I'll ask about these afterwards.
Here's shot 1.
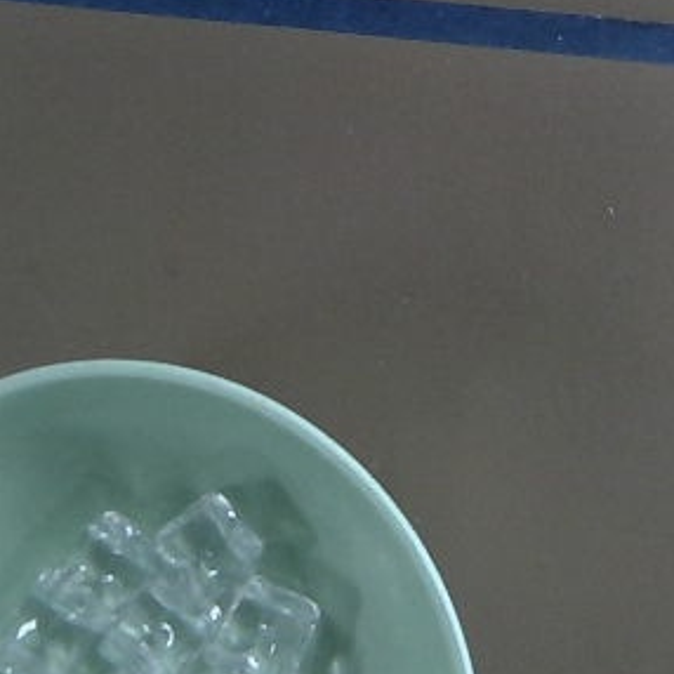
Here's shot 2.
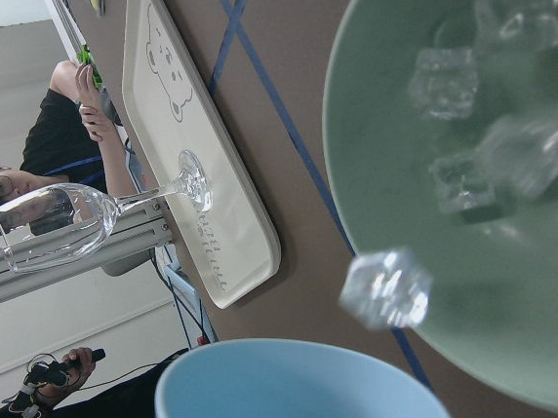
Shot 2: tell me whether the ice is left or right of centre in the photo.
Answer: Right
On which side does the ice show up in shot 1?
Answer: Left
